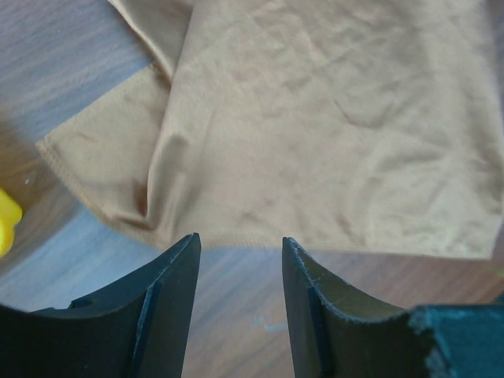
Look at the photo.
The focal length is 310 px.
Does the TCP fall short of the cloth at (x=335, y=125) after 30 cm along its heading? Write 1 for yes and 0 for no. Answer: 0
Left of the end effector or right of it, where's the cloth? Answer: right
